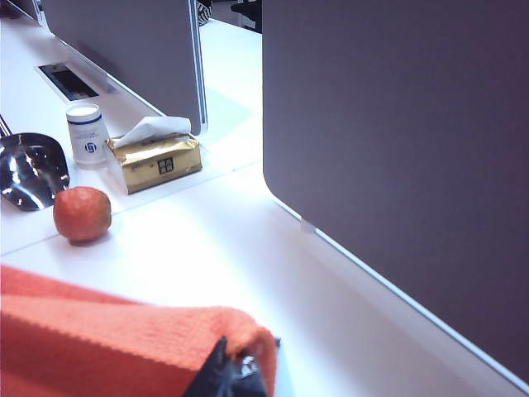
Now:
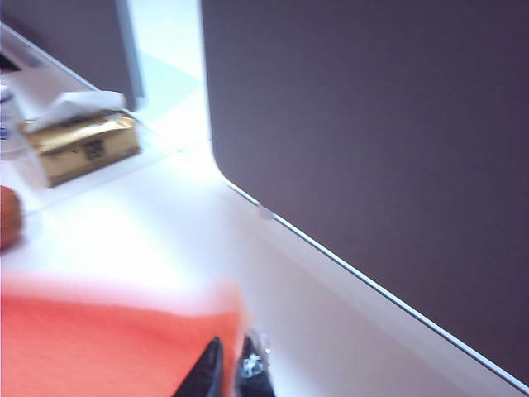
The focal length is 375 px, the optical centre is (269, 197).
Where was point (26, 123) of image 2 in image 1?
[112, 140]
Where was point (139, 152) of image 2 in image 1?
[200, 169]
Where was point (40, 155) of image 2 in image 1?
[122, 167]
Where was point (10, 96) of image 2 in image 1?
[99, 117]
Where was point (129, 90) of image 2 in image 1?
[193, 116]
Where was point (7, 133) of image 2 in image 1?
[94, 147]
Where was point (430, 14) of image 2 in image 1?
[450, 72]
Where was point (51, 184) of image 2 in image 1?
[129, 192]
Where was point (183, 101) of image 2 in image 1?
[238, 128]
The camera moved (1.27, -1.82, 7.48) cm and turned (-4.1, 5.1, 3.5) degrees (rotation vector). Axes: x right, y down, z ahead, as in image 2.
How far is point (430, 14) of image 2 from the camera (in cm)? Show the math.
In image 1: (450, 72)
Lens distortion: small
Corrected for the turn = (450, 72) rotated by (4.1, -5.1, -3.5) degrees = (406, 37)
Disparity in x = 406 - 430 = -24 px
Pixels from centre = 406 - 269 = 137 px
Depth = (focal length * move right - pixels from centre * move ahead) / disparity = (375 * 1.27 - 137 * 7.48) / (-24) = (476.25 - 1024.76) / (-24) = -548.51 / (-24) = 22.9 cm
